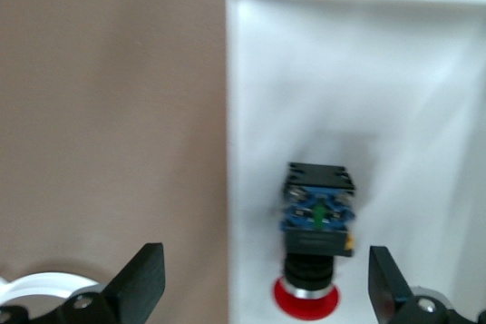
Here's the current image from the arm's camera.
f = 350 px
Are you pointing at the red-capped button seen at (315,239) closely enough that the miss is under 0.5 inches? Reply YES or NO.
NO.
